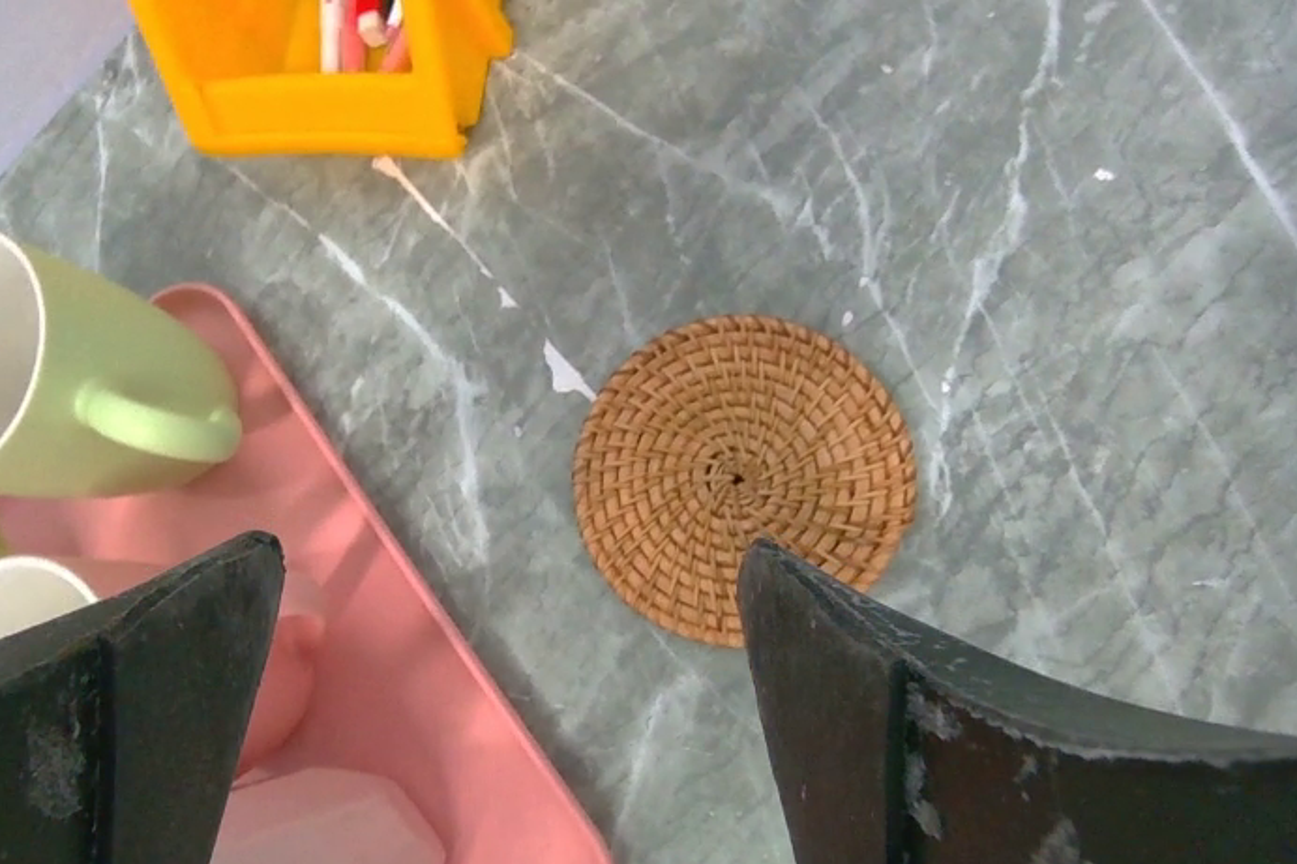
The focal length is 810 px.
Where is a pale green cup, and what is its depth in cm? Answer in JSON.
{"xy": [34, 392], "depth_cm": 22.9}
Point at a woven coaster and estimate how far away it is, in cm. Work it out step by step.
Pixel: (746, 439)
Edge pixels: (585, 543), (893, 403)
Size in pixels = sqrt((893 - 585)^2 + (543 - 403)^2) = 338 px
True size ≈ 10.7 cm
Distance = focal length * true size / size in pixels = 810 * 10.7 / 338 = 25.6 cm
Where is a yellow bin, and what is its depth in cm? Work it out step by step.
Pixel: (233, 47)
Edge pixels: (162, 79), (484, 79)
Size in pixels = 484 - 162 = 322 px
True size ≈ 12.3 cm
Distance = focal length * true size / size in pixels = 810 * 12.3 / 322 = 30.9 cm
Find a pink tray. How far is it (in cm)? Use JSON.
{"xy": [409, 720], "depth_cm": 28.6}
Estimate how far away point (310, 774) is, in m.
0.254
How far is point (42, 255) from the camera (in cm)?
24.8
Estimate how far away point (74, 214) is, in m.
0.382
